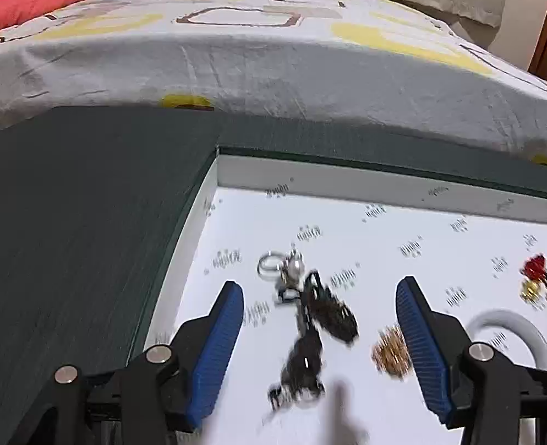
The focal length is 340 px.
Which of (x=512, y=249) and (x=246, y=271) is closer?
(x=246, y=271)

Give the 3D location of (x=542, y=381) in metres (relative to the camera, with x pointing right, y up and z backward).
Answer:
(0.066, -0.042, -0.058)

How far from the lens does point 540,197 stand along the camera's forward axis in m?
0.24

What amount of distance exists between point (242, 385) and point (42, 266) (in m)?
0.16

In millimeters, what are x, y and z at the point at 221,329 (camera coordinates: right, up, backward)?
(-16, -31, -93)

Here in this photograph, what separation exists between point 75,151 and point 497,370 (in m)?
0.38

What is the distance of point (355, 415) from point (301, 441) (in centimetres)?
2.9

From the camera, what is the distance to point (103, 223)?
233mm

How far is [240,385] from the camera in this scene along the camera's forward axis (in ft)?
0.49

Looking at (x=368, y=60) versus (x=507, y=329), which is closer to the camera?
(x=507, y=329)

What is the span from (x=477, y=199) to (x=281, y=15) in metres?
0.51

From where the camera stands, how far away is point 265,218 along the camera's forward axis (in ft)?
0.78

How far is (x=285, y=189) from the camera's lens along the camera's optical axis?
25.7 centimetres

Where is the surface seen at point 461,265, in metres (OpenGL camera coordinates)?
(0.133, -0.033, -0.213)

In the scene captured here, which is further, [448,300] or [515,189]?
[515,189]

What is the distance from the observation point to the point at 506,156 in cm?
38.8

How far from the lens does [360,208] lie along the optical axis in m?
0.25

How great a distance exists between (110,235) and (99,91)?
316 mm

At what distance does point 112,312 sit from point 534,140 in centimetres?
57.7

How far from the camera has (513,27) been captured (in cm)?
134.3

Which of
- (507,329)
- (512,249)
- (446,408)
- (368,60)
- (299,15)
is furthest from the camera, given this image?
(299,15)

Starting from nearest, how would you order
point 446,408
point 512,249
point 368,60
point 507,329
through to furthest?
1. point 446,408
2. point 507,329
3. point 512,249
4. point 368,60

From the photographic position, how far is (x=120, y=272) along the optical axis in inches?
7.93
